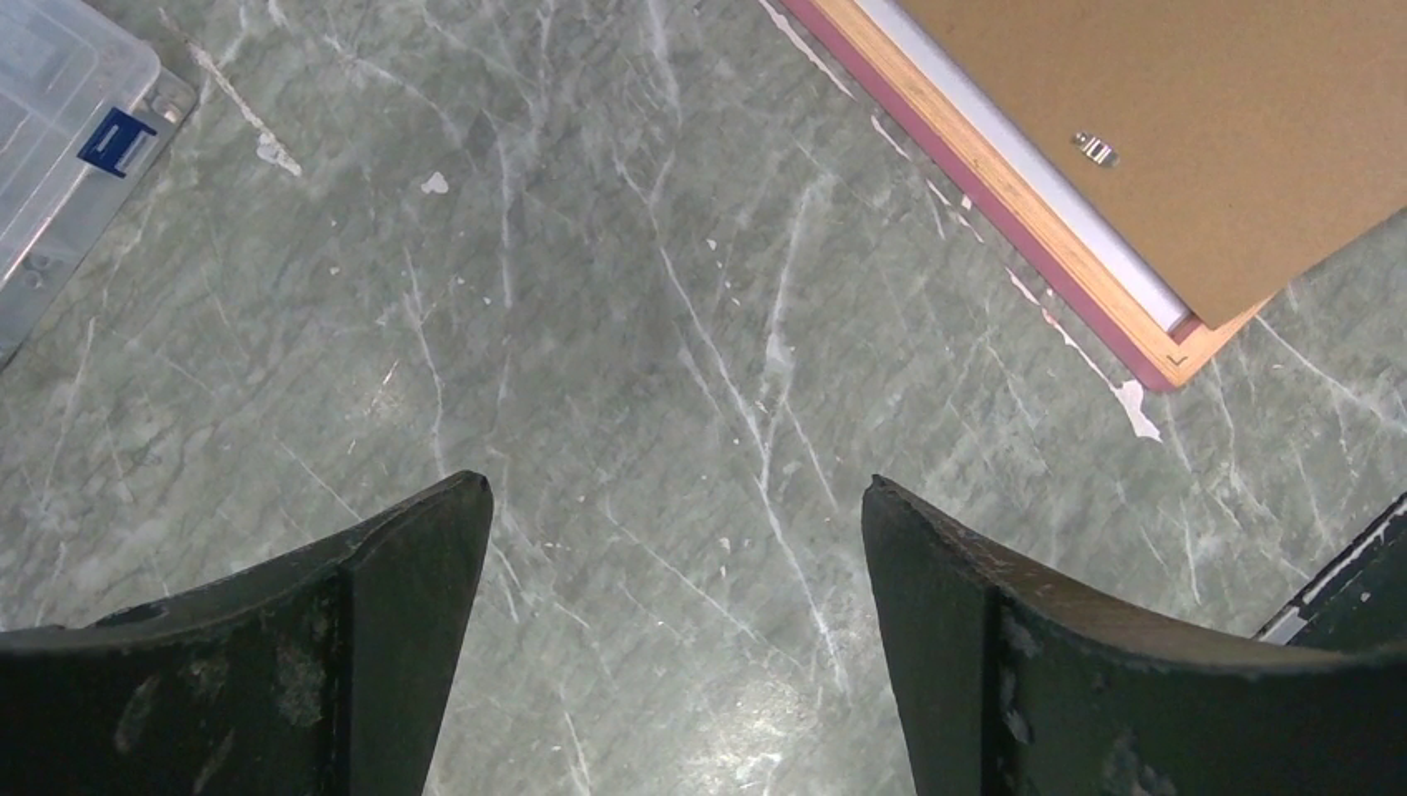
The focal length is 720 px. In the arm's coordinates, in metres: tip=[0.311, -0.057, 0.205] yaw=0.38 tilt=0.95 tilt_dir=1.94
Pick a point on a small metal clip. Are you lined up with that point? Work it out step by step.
Small metal clip: at (1092, 145)
Going straight down, the gripper lands at: (684, 464)
Error right in the image ~ 0.186 m
Error up in the image ~ 0.147 m
Image right, in the arm's axes = (cos(yaw), sin(yaw)) = (cos(0.38), sin(0.38)) = (0.929, 0.371)
Image up, in the arm's axes = (-sin(yaw), cos(yaw)) = (-0.371, 0.929)
Move = error right * image right + error up * image up = 0.186 * (0.929, 0.371) + 0.147 * (-0.371, 0.929) = (0.118, 0.206) m
New position = tip + move = (0.311, -0.057) + (0.118, 0.206) = (0.429, 0.149) m
Length of the move = sqrt(0.118**2 + 0.206**2) = 0.237 m
Lined up (within 0.02 m)? 0.237 >= 0.02, so no
